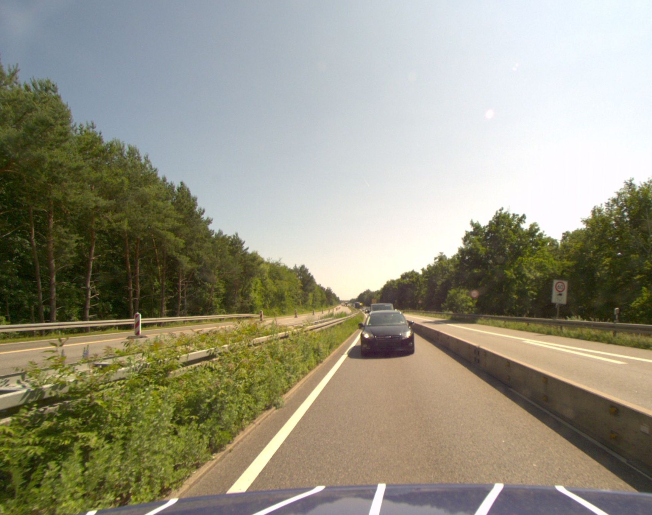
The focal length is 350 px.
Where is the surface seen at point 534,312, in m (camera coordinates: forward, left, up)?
(34.51, -22.99, -5.85)

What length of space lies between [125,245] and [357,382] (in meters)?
36.0

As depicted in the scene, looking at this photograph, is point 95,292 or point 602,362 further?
point 95,292

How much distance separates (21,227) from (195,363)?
27180 mm

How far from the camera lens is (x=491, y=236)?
35.6 metres

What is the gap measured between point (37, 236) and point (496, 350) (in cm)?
2696

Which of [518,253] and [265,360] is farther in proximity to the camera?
[518,253]

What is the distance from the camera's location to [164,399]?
4231 mm

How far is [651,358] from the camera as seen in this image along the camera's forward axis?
333 inches

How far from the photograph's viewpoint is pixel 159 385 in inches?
172

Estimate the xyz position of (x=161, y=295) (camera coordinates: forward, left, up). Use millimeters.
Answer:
(38977, 16514, -4262)

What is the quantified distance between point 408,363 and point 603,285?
2686 centimetres

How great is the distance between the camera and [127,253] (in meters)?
34.2

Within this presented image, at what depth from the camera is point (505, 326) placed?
21768 millimetres

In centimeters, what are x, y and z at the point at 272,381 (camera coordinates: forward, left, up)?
(525, 79, -190)

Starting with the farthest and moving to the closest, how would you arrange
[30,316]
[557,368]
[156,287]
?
[156,287]
[30,316]
[557,368]

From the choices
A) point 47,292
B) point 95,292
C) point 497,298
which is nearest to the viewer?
point 47,292

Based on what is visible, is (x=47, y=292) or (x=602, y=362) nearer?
(x=602, y=362)

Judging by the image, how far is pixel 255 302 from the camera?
59590mm

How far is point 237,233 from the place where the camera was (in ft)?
185

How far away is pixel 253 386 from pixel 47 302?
102 ft

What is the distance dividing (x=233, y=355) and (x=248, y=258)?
5032cm

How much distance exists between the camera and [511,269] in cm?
3494
